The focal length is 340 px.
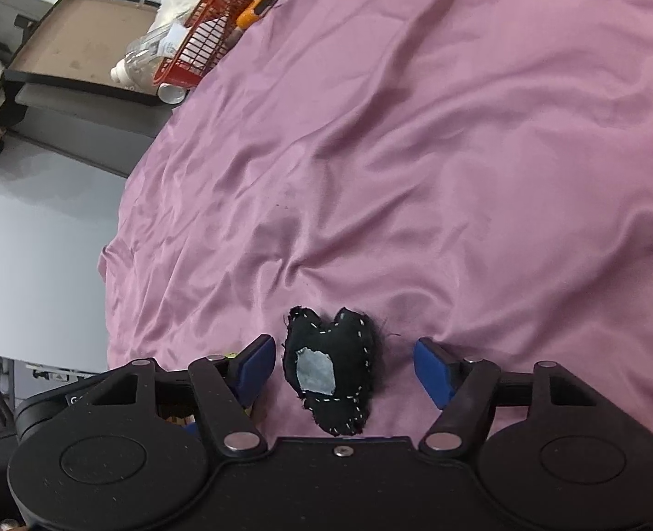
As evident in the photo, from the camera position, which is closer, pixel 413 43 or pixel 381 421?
pixel 381 421

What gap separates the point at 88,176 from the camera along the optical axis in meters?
1.255

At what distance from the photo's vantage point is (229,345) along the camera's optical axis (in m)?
0.234

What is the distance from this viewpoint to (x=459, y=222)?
0.460 feet

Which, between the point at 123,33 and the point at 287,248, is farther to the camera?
the point at 123,33

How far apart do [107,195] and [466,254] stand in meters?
1.628

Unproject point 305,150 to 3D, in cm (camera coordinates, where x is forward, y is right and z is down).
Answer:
(18.5, -1.2, -6.4)

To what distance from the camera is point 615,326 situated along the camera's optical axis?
8.8 centimetres

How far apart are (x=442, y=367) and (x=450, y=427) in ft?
0.124

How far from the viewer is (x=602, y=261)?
0.094 m

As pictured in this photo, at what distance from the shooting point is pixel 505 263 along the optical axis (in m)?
0.121

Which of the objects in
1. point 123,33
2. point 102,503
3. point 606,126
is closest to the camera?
point 102,503

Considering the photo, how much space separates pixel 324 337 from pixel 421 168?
0.091m

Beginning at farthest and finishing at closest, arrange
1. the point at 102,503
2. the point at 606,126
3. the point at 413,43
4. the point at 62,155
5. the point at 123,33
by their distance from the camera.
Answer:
the point at 62,155
the point at 123,33
the point at 413,43
the point at 606,126
the point at 102,503

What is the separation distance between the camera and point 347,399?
142mm

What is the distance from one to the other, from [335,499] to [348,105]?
7.85 inches

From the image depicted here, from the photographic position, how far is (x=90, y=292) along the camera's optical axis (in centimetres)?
120.2

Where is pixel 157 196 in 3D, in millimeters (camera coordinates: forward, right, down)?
(410, -224, -89)

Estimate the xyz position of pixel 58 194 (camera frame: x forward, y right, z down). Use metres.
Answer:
(1.132, -1.167, -0.299)

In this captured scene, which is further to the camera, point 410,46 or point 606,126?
point 410,46

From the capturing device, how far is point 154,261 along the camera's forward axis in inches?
14.82

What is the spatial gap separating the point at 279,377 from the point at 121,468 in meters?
0.152

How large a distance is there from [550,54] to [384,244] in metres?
0.132
